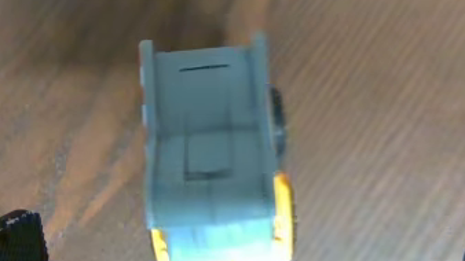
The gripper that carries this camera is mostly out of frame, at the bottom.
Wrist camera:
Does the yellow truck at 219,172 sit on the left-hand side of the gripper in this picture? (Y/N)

Y

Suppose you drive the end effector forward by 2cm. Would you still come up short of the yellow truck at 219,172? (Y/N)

Y

